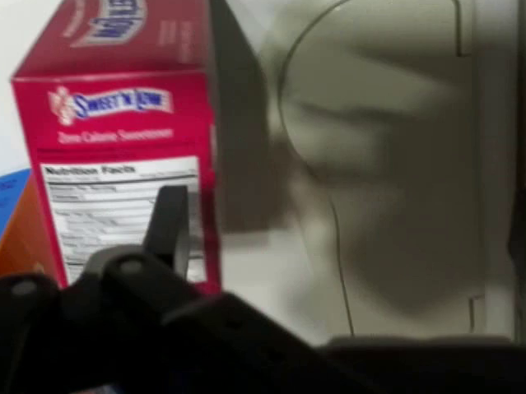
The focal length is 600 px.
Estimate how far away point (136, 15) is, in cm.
23.0
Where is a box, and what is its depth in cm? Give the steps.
Pixel: (112, 76)
Edge pixels: (25, 133), (212, 127)
Span in the image = √((212 - 25)² + (133 - 127)²) = 187 px
True span ≈ 6.0 cm
Depth = focal length × true span / span in the image = 600 × 6.0 / 187 = 19.3 cm
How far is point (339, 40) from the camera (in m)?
0.35
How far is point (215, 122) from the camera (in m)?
0.20
